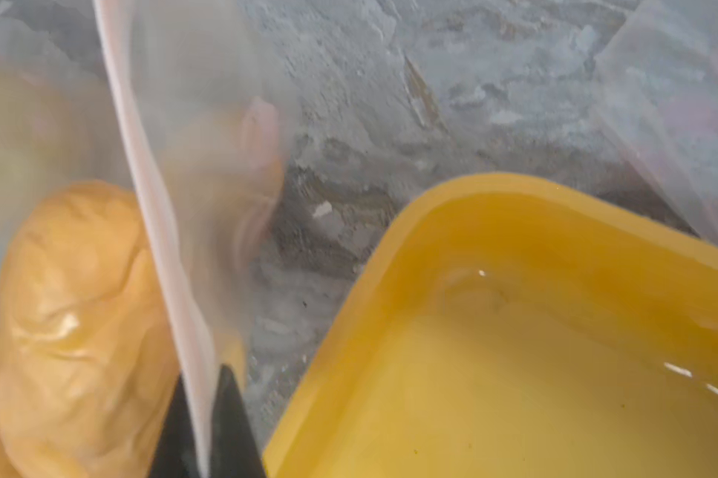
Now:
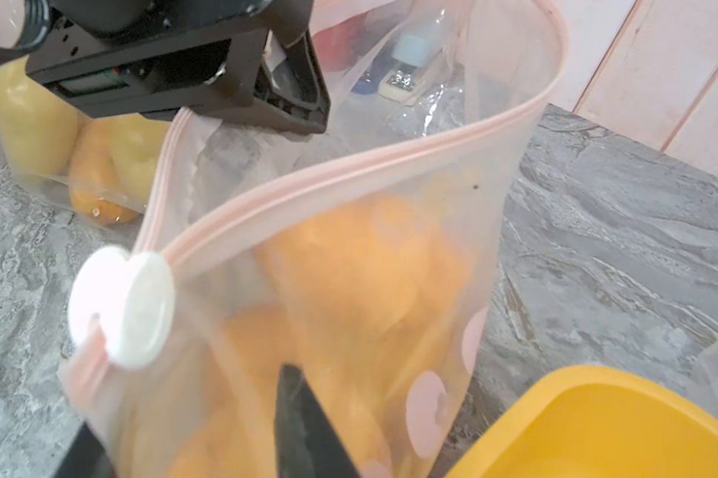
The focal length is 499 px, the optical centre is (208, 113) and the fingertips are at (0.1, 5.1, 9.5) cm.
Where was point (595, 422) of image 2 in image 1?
[466, 221]
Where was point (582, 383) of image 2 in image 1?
[437, 208]
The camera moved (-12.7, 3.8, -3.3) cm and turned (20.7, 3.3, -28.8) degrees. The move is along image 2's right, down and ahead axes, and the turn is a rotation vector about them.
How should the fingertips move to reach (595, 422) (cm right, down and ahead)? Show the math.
Same point in image 1: (466, 221)
Lens distortion: small
Corrected for the turn = (466, 221) rotated by (-20.7, -3.3, 28.8) degrees = (333, 557)
Disparity in x = 333 - 595 = -262 px
Pixels from centre = 333 - 208 = 125 px
Depth = (focal length · move right - pixels from centre · move ahead) / disparity = (499 · (-12.7) - 125 · (-3.3)) / (-262) = (-6337.3 - (-412.5)) / (-262) = -5924.8 / (-262) = 22.6 cm
Right of the camera ≈ 17.7 cm
Down from the camera ≈ 13.1 cm
Offset = (right, down, depth) - fingertips = (17.7, 13.1, 22.6) - (0.1, 5.1, 9.5) = (17.6, 8.0, 13.1) cm
Would the fingertips close on that exact spot? no
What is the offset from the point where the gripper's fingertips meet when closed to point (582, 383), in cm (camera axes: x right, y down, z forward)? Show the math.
Same point in image 1: (437, 208)
Lens distortion: small
Corrected for the turn = (437, 208) rotated by (-20.7, -3.3, 28.8) degrees = (309, 523)
Disparity in x = 309 - 582 = -273 px
Pixels from centre = 309 - 208 = 101 px
Depth = (focal length · move right - pixels from centre · move ahead) / disparity = (499 · (-12.7) - 101 · (-3.3)) / (-273) = (-6337.3 - (-333.3)) / (-273) = -6004 / (-273) = 22.0 cm
Right of the camera ≈ 16.6 cm
Down from the camera ≈ 11.1 cm
Offset = (right, down, depth) - fingertips = (16.6, 11.1, 22.0) - (0.1, 5.1, 9.5) = (16.5, 6.0, 12.5) cm
Would the fingertips close on that exact spot? no
